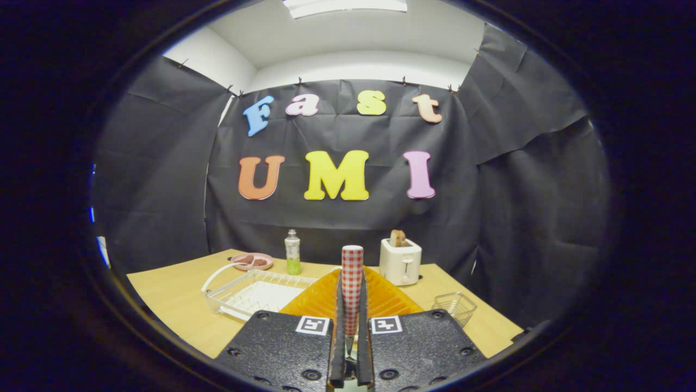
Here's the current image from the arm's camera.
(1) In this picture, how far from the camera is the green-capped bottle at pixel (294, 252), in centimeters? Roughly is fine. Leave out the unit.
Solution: 63
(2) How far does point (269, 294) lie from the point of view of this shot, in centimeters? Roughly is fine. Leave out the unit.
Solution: 41
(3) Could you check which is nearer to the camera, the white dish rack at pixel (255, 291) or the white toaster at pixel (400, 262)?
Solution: white dish rack
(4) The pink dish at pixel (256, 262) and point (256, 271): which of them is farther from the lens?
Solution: pink dish at pixel (256, 262)
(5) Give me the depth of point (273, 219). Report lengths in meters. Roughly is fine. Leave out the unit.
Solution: 0.89
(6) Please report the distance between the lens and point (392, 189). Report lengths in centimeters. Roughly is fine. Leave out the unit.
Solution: 92
